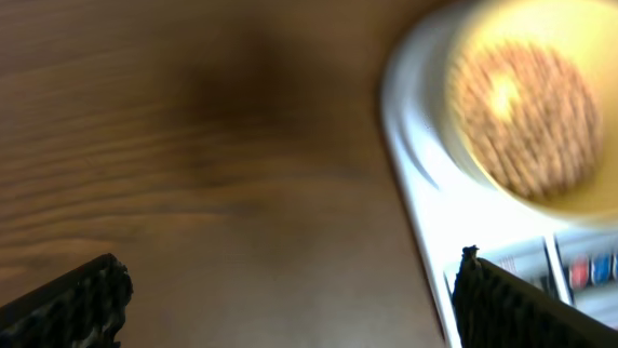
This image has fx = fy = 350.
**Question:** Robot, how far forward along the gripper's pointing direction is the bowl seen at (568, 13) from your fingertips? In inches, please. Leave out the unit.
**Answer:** 5.3

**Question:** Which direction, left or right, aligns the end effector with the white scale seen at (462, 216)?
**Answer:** right

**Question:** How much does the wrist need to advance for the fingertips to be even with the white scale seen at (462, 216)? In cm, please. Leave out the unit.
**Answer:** 11.0

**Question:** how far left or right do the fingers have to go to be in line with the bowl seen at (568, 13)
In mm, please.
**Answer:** right 152

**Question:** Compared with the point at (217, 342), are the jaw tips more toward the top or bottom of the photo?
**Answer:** top

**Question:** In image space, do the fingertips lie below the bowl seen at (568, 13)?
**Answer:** yes

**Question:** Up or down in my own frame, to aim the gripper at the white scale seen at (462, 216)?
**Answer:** down

